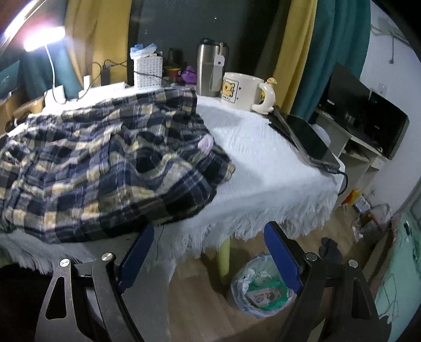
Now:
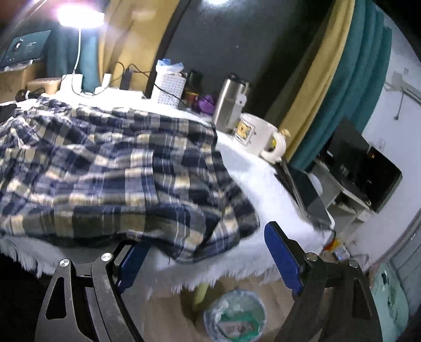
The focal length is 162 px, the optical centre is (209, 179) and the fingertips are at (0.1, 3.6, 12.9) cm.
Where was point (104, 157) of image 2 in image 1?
[83, 142]
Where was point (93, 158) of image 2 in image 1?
[73, 146]
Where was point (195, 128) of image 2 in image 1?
[172, 94]
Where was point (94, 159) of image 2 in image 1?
[75, 146]
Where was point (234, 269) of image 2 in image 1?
[239, 229]
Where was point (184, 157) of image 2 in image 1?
[150, 120]
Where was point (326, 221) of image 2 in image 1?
[333, 164]
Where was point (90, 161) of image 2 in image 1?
[71, 149]
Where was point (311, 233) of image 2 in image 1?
[317, 177]
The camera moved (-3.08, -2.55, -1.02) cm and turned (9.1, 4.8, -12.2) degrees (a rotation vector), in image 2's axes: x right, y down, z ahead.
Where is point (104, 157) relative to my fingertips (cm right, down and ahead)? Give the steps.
Match in image 1: (83, 142)
Lens distortion: too large to triangulate
Depth by eye ≈ 16.3 cm
Right of the camera ≈ -12.4 cm
Down from the camera ≈ -2.7 cm
From the fingertips = (right, down, depth) - fingertips = (-12.4, -2.7, 16.3) - (0.1, 3.6, 12.9) = (-12.5, -6.3, 3.4) cm
Would closing now pinch that exact spot? no
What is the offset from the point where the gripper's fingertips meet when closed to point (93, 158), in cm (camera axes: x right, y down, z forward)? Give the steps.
Match in image 1: (73, 146)
Lens distortion: too large to triangulate
Depth by eye ≈ 15.2 cm
Right of the camera ≈ -13.5 cm
Down from the camera ≈ -2.5 cm
From the fingertips = (right, down, depth) - fingertips = (-13.5, -2.5, 15.2) - (0.1, 3.6, 12.9) = (-13.6, -6.1, 2.3) cm
Would closing now pinch that exact spot? no
